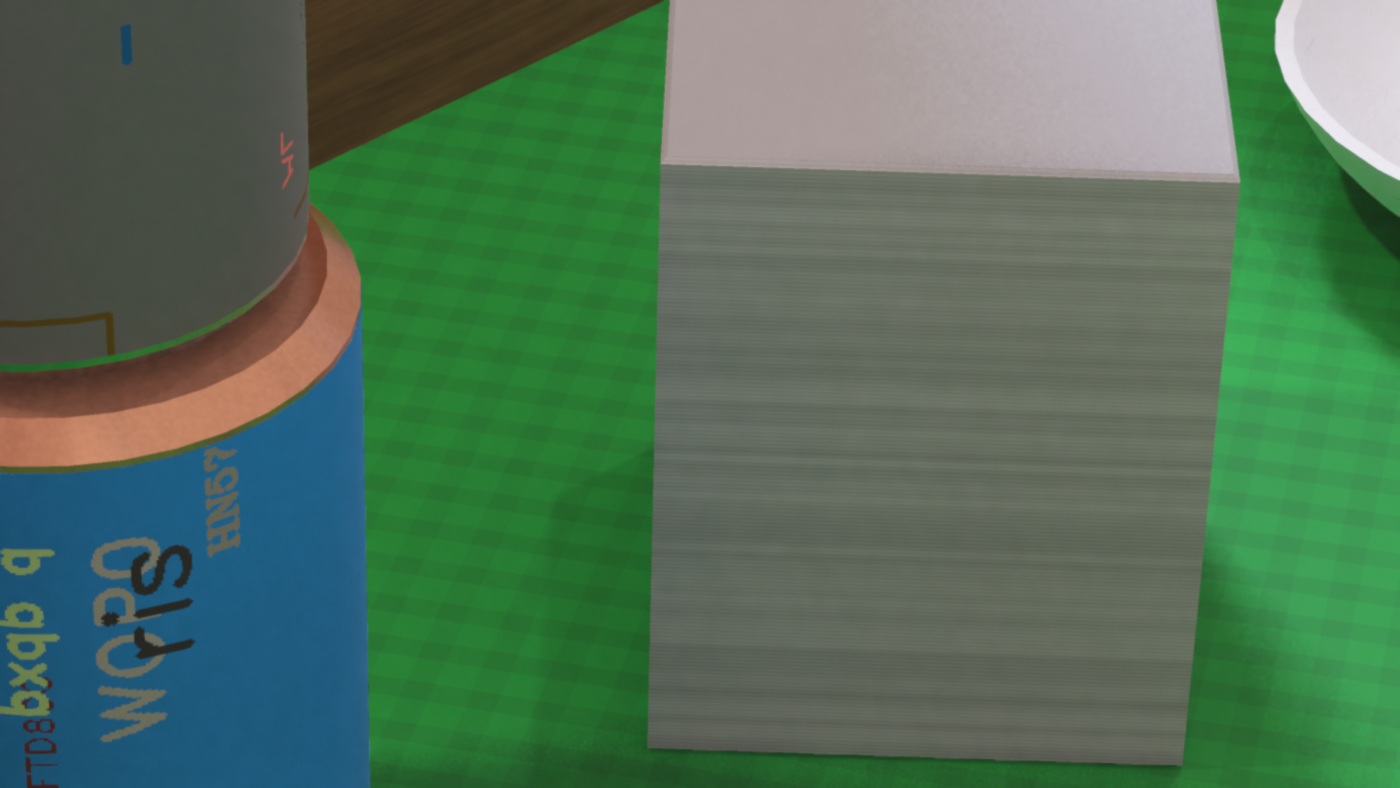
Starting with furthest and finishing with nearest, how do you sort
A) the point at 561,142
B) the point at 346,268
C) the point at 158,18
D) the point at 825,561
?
1. the point at 561,142
2. the point at 825,561
3. the point at 346,268
4. the point at 158,18

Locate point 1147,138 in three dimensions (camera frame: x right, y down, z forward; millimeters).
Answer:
(59, -34, 649)

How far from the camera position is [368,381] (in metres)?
0.773

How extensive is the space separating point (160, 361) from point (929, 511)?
0.135 meters

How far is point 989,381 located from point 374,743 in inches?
4.17

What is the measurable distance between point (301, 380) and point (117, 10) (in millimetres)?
57

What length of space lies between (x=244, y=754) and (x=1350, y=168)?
26.4 centimetres

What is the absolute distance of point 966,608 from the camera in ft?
2.233

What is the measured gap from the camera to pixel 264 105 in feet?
1.865

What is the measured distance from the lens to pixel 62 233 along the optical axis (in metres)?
0.558

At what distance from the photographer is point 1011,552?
675 millimetres

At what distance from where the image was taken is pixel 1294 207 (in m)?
0.824

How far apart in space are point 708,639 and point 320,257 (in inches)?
4.40

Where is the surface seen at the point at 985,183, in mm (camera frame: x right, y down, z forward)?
(37, -28, 643)

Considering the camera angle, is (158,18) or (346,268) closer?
(158,18)

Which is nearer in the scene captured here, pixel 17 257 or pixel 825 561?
pixel 17 257

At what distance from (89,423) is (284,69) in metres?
0.047

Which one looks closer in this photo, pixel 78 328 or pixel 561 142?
pixel 78 328

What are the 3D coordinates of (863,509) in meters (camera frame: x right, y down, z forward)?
(0.022, 0.016, 0.672)

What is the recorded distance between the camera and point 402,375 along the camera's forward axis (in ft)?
2.543

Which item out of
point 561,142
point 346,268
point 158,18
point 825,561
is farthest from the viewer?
point 561,142

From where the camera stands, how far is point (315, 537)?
594 mm

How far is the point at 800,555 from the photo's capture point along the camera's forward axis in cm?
67.6
